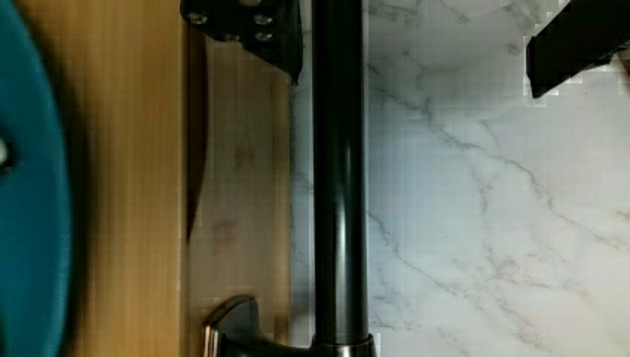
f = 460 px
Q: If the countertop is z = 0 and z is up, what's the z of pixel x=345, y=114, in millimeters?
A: 89 mm
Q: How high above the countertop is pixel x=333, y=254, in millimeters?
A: 91 mm
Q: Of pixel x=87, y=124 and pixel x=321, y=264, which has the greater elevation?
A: pixel x=87, y=124
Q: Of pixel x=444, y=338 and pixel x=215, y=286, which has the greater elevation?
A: pixel x=215, y=286
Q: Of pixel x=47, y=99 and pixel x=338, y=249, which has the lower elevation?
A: pixel x=338, y=249
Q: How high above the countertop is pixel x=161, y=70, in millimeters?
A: 131 mm
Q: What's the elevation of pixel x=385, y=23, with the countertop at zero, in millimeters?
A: 0 mm
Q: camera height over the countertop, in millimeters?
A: 268 mm
